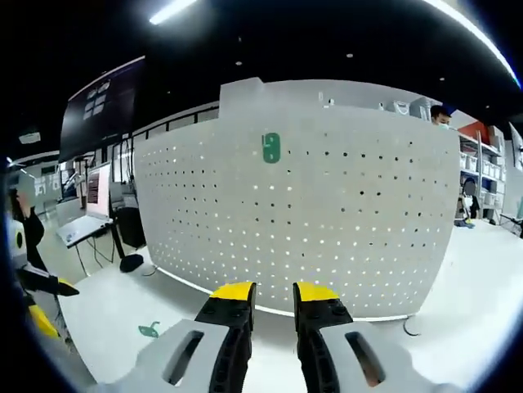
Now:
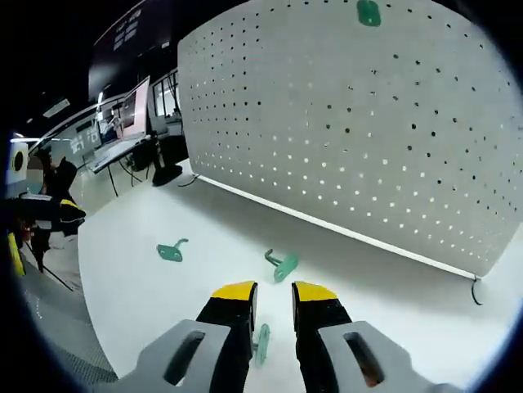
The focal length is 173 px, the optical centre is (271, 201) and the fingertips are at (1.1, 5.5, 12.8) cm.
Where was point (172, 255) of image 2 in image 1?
[151, 333]
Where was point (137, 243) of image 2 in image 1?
[118, 322]
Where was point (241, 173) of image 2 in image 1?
[197, 266]
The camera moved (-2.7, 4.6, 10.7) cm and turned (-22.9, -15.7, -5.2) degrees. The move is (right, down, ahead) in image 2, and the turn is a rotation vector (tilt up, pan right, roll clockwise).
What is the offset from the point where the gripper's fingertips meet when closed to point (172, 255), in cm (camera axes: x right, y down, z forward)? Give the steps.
In image 1: (151, 333)
Lens distortion: too large to triangulate
Depth ≈ 20.5 cm
Right of the camera ≈ -13.8 cm
Down from the camera ≈ 7.6 cm
From the fingertips = (right, down, depth) − fingertips = (-13.8, 7.6, 20.5) − (1.1, 5.5, 12.8) = (-14.9, 2.1, 7.7) cm
Between the fingers? no
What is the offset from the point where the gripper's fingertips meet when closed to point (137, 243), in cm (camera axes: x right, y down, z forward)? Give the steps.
In image 1: (118, 322)
Lens distortion: too large to triangulate
Depth ≈ 23.0 cm
Right of the camera ≈ -23.6 cm
Down from the camera ≈ 7.5 cm
From the fingertips = (right, down, depth) − fingertips = (-23.6, 7.5, 23.0) − (1.1, 5.5, 12.8) = (-24.7, 2.0, 10.2) cm
Between the fingers? no
